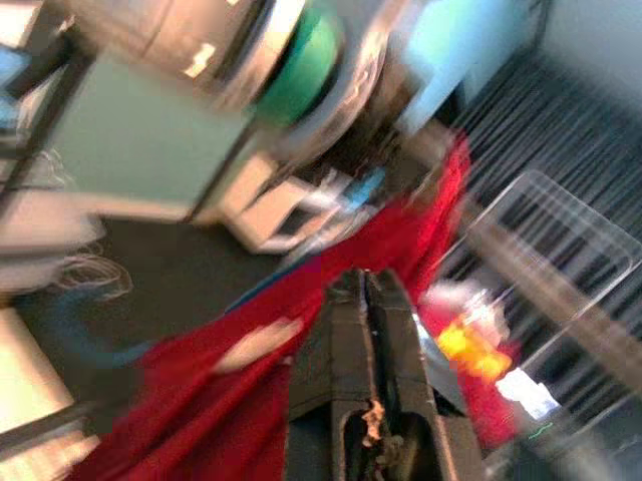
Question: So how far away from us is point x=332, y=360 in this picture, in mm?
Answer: 72 mm.

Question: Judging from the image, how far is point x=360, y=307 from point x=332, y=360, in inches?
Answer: 0.5 in.

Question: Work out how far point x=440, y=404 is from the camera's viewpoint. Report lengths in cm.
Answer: 6.9 cm.

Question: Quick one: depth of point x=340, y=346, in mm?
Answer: 74 mm.

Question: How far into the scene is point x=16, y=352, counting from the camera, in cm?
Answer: 91.9 cm.

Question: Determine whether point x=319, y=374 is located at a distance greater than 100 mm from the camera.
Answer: No.

